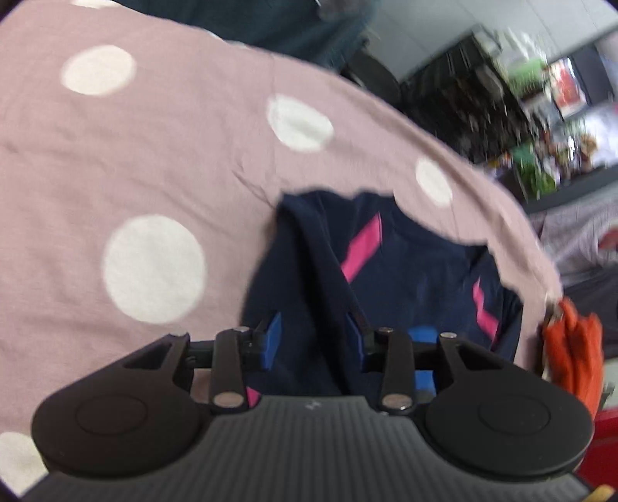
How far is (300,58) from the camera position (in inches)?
25.14

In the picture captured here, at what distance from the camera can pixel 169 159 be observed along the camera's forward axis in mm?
188

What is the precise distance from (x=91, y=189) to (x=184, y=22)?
2.119 ft

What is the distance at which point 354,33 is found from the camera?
625 mm

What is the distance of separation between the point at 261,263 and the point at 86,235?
12.5 cm

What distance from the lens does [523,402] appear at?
5.0cm

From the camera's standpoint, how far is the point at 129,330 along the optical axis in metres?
0.143

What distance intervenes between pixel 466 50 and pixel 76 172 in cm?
116.3

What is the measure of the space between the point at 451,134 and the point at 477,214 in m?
0.664

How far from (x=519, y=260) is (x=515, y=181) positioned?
2.083 meters

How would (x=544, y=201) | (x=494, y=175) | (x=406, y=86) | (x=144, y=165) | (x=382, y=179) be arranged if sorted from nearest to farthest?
(x=144, y=165), (x=382, y=179), (x=406, y=86), (x=544, y=201), (x=494, y=175)

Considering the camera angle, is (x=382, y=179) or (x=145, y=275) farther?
(x=382, y=179)

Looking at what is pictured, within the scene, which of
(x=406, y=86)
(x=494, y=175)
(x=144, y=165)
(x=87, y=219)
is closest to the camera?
(x=87, y=219)

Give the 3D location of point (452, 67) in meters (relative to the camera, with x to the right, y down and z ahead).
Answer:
(0.489, -0.639, 0.770)

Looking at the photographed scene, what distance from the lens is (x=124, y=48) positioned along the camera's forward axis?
0.598 ft

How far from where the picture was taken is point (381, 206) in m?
0.276

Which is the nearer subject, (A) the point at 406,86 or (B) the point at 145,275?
(B) the point at 145,275

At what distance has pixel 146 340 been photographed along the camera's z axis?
0.147 meters

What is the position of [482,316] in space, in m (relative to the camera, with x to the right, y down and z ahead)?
(0.216, 0.085, 0.315)

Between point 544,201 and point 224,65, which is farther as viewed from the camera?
point 544,201

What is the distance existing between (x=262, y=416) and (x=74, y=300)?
0.151m

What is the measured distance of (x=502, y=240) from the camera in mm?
395

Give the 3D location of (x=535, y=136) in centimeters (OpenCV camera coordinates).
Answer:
(78.9, -40.3, 73.5)
